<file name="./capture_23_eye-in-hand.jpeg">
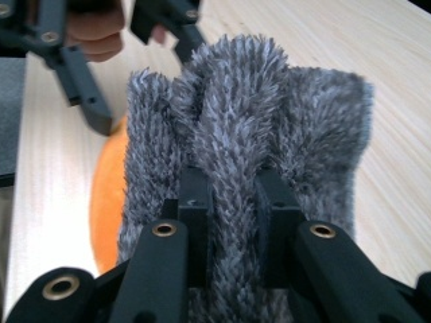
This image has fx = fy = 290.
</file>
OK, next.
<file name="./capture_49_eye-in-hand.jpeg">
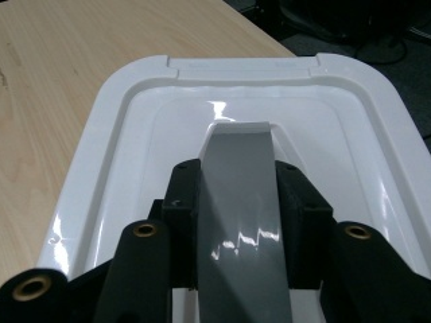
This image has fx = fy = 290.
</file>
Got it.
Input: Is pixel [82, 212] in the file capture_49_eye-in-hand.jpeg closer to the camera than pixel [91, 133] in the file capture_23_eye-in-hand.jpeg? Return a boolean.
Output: true
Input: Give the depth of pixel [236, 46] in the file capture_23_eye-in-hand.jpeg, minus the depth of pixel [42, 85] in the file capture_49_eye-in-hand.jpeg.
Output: -0.26 m
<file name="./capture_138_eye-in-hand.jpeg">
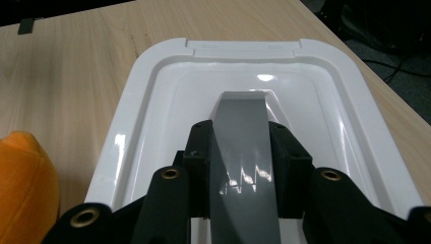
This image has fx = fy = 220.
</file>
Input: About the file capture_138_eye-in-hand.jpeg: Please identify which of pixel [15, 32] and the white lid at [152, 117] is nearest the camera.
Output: the white lid at [152, 117]
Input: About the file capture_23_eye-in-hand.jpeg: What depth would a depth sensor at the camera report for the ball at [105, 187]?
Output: 0.14 m
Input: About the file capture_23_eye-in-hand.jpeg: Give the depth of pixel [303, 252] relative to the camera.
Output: 0.07 m
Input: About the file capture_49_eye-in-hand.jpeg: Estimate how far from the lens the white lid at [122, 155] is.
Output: 0.14 m
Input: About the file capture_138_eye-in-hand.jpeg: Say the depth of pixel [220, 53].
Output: 0.17 m
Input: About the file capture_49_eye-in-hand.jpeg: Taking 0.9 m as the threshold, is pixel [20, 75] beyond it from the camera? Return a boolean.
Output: false
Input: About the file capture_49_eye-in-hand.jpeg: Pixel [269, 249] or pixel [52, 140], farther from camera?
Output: pixel [52, 140]
